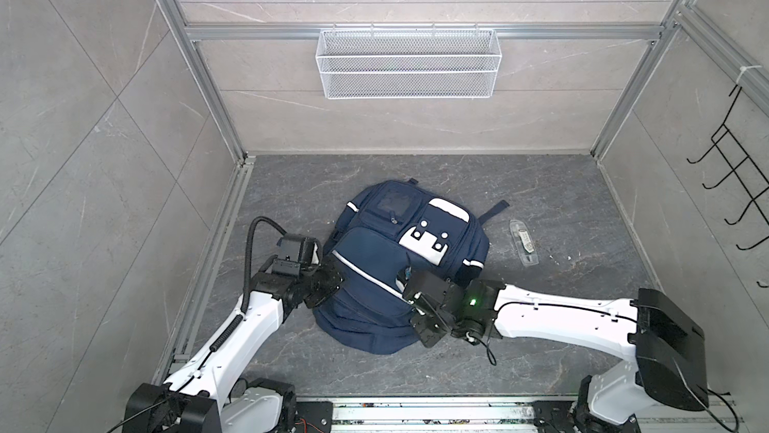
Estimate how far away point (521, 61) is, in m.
1.02
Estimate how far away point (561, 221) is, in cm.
107.2
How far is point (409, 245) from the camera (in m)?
0.91
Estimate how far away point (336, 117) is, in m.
1.16
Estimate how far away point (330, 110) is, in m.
1.15
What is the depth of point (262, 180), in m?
1.17
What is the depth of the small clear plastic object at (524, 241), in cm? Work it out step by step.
Edge pixels: (512, 218), (535, 264)
Real span ≈ 14.2 cm
Span in pixels = √((535 − 512)² + (264 − 218)²) = 51 px
Focal length ≈ 380 px
Distance = focal length × real span ÷ span in pixels = 380 × 14.2 ÷ 51 = 105.8 cm
